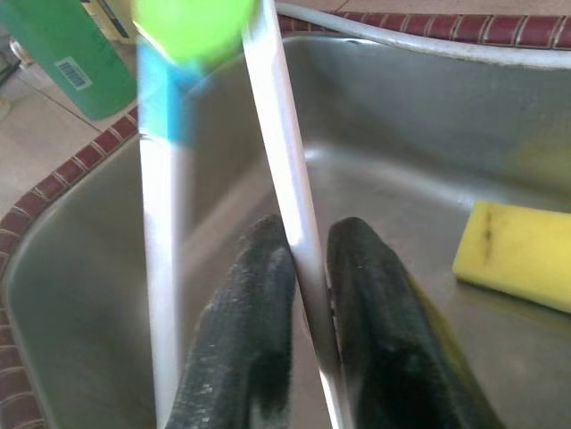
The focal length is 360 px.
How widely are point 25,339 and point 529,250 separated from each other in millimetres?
344

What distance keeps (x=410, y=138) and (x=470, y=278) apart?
12.1 centimetres

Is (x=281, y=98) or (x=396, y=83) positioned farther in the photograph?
(x=396, y=83)

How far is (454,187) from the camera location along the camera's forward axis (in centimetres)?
30.6

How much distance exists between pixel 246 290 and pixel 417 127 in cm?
26.1

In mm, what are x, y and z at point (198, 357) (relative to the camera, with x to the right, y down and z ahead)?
(-14, 24, 57)

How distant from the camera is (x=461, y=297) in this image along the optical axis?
0.277 meters

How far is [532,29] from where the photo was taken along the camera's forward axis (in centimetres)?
20.3

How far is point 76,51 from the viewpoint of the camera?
291 millimetres

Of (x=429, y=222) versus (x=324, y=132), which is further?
(x=324, y=132)

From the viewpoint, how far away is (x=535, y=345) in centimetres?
24.1

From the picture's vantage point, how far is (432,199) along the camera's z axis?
1.060ft

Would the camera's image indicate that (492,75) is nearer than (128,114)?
Yes

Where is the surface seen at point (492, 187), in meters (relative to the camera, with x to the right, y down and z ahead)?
(0.162, -0.016, 0.280)

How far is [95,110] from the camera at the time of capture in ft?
1.034

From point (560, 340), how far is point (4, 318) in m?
0.364

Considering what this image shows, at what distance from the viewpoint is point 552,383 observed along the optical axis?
0.740 feet
